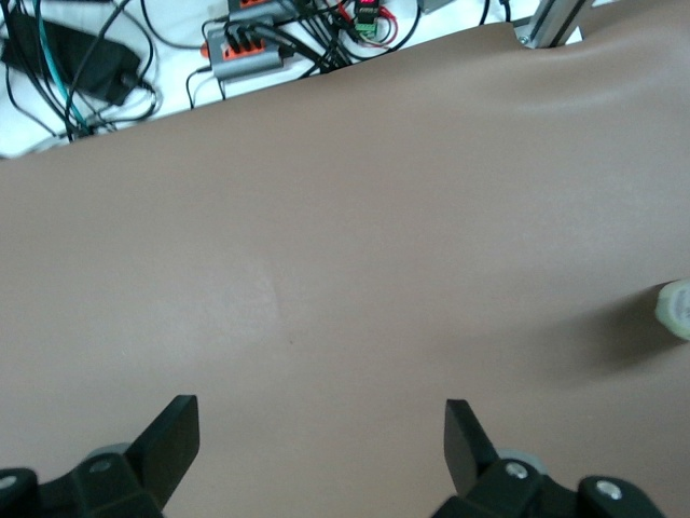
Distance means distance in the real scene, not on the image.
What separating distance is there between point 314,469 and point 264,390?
0.118 meters

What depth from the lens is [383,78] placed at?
55.1 cm

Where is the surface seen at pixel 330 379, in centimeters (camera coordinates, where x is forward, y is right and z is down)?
(53.3, -2.3, 14.7)

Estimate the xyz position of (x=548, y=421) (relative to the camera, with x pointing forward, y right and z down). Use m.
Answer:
(0.501, 0.242, 0.191)

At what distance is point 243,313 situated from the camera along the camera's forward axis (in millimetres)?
551

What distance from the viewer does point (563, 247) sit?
51.2cm

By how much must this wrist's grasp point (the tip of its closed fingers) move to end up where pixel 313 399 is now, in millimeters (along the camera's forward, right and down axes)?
(370, -35, 112)

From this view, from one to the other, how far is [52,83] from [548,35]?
66.9 centimetres

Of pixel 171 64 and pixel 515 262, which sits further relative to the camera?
pixel 171 64

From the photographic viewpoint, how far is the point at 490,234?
20.59 inches

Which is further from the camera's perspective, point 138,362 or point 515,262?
point 138,362

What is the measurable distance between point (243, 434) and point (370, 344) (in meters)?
0.204

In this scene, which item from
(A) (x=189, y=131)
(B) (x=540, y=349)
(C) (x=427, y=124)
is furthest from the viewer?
(A) (x=189, y=131)

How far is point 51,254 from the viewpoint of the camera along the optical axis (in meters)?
0.587

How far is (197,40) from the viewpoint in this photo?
0.590m

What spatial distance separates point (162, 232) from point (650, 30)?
679mm

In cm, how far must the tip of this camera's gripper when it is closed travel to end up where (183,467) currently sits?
5.2

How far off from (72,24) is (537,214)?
2.326 feet

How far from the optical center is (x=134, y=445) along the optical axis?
0.116m

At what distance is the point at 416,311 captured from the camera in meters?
0.527

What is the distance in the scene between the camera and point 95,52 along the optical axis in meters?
0.581

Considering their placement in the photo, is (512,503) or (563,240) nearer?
(512,503)

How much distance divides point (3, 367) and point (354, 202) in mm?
544

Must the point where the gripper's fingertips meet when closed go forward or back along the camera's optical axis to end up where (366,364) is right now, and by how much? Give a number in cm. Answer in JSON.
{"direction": "forward", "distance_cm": 36.5}

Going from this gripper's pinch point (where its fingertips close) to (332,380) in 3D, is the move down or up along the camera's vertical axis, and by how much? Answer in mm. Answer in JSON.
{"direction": "down", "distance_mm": 86}

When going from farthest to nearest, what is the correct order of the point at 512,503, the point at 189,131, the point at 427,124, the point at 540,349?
the point at 189,131 → the point at 427,124 → the point at 540,349 → the point at 512,503

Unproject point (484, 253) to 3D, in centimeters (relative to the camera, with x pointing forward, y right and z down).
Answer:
(52.2, 17.0, -1.3)
